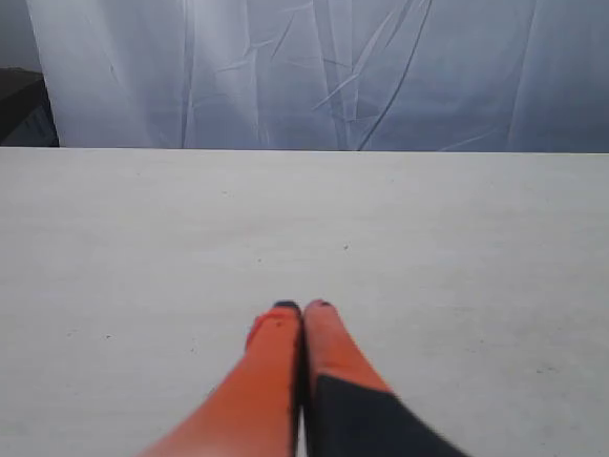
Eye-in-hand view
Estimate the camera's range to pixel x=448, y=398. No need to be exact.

Roughly 0.36 m from the viewpoint.

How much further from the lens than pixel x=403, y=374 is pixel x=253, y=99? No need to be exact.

0.43 m farther.

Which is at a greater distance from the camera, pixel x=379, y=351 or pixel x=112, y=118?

I'd go with pixel x=112, y=118.

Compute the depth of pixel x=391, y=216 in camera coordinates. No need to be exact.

Looks like 0.56 m.

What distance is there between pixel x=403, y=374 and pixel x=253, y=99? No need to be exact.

That's roughly 0.55 m.

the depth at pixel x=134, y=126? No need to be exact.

Roughly 0.80 m.

